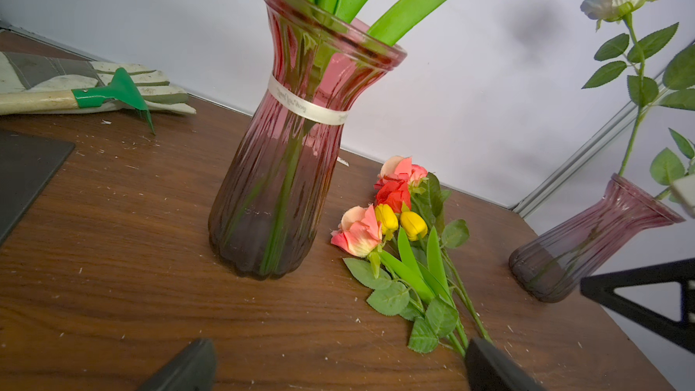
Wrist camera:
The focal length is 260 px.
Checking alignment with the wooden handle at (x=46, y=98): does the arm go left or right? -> left
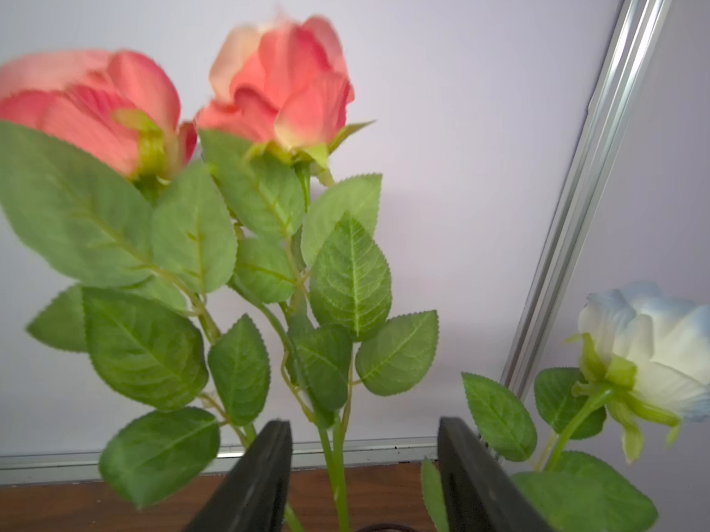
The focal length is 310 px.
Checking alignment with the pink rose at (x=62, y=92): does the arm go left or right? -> left
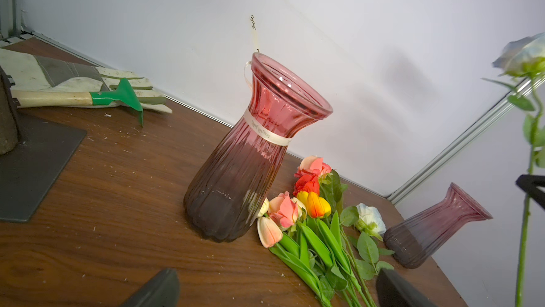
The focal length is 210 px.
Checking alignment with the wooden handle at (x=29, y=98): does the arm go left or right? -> left
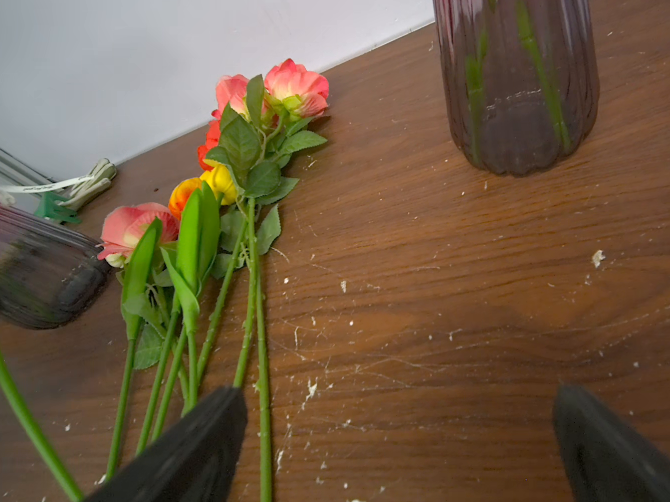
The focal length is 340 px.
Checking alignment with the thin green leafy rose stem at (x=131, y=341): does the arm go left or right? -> left
